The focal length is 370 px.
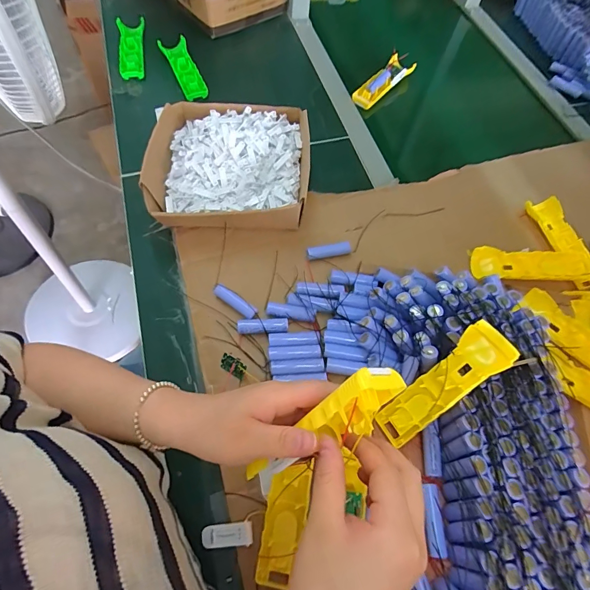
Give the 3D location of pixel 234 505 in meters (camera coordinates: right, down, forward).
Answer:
(-0.065, 0.224, 0.397)

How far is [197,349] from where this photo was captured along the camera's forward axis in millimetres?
488

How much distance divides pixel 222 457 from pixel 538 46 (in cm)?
110.5

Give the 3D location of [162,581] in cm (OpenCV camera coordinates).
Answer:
(-8.5, 18.4, 24.0)

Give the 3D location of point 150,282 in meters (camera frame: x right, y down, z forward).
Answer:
(-0.211, -0.018, 0.546)

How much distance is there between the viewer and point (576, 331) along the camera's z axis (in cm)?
48.1

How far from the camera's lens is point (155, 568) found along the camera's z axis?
24.2cm

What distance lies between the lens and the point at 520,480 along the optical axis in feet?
1.183

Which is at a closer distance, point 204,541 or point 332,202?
point 204,541

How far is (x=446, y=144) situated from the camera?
1.310 metres

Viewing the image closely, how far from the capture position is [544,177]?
656 mm

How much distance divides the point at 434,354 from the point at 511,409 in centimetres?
9.3

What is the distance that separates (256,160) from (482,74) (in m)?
0.954

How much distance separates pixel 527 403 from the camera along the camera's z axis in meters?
0.396

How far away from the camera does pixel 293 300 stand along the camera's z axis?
50.6 centimetres

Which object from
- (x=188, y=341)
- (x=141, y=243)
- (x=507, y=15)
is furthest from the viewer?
(x=507, y=15)

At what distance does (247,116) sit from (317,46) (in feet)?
1.326

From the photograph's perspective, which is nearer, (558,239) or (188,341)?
(188,341)

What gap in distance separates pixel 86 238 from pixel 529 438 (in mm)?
1525

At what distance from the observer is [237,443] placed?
27.1cm

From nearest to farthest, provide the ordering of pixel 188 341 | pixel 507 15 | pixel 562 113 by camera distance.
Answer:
pixel 188 341 < pixel 562 113 < pixel 507 15

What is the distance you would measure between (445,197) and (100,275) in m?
1.073
